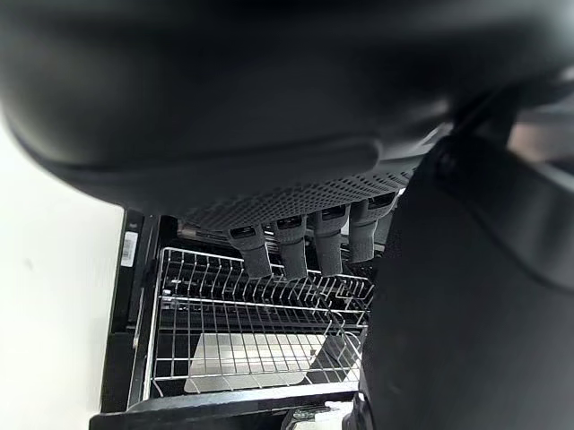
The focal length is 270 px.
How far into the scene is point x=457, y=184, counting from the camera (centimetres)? roughly 6.1cm
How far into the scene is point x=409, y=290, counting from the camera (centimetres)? roughly 7.3cm
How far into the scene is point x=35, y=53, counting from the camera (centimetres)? roughly 4.1cm
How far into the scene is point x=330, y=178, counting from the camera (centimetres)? roughly 7.3cm
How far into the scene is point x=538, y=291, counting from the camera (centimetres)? roughly 5.0cm
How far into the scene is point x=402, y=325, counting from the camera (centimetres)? roughly 7.3cm
